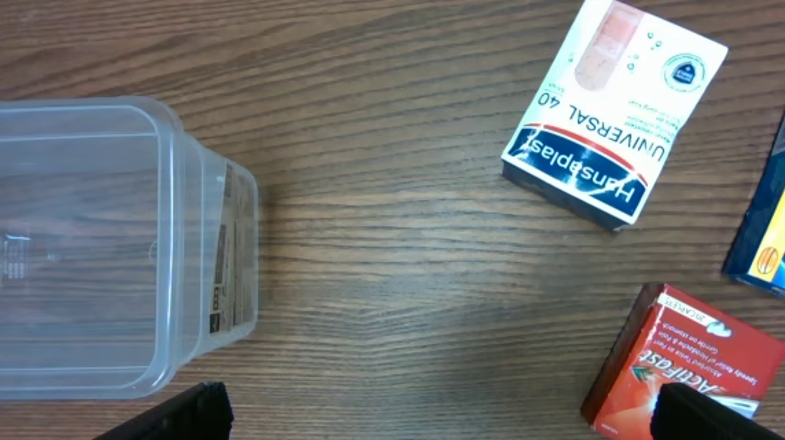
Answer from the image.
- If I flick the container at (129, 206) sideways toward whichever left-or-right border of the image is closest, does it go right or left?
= left
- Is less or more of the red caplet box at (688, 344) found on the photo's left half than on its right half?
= less
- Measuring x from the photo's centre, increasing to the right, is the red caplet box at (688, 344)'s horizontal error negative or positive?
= positive
